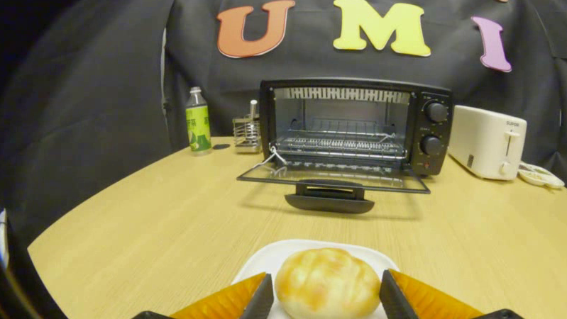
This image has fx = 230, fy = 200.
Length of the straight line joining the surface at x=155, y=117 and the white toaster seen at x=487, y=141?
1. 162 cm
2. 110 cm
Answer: 2
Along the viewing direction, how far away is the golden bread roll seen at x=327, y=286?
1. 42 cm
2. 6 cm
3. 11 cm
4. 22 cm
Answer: 3
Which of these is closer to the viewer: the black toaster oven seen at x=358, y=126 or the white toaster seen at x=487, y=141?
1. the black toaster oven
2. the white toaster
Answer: 2
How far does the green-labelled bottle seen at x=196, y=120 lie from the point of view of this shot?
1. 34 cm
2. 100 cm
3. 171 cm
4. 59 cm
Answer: 4
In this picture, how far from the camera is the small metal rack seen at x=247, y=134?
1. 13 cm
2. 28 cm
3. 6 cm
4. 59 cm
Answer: 4
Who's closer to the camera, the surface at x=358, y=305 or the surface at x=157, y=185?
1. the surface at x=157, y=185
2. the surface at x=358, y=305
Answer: 2
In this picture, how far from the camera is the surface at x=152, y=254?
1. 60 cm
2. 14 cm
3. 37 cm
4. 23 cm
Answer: 4
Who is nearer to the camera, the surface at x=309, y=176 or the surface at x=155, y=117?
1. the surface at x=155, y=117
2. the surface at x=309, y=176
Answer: 2
